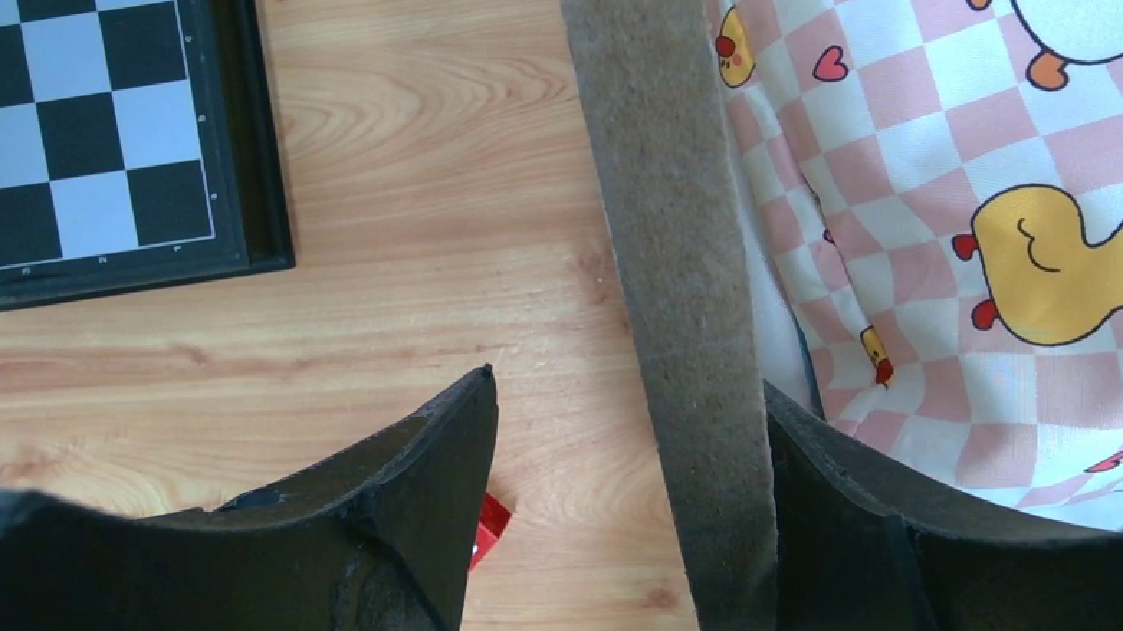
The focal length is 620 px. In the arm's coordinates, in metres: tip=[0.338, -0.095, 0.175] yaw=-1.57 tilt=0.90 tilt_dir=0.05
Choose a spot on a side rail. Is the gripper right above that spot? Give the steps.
Side rail: at (676, 275)
Going straight down, the gripper lands at: (632, 347)
Gap right in the image ≈ 0.011 m
Gap up in the image ≈ 0.021 m
Image right, in the arm's axes = (cos(yaw), sin(yaw)) = (cos(-1.57), sin(-1.57)) = (0.001, -1.000)
Image up, in the arm's axes = (-sin(yaw), cos(yaw)) = (1.000, 0.001)
Move = gap right × image right + gap up × image up = 0.011 × (0.001, -1.000) + 0.021 × (1.000, 0.001) = (0.021, -0.011) m
Goal = tip + move = (0.338, -0.095) + (0.021, -0.011) = (0.359, -0.106) m
Length of the move = √(0.021² + (-0.011)²) = 0.024 m
Lined up (within 0.02 m)? 0.024 ≥ 0.02, so no
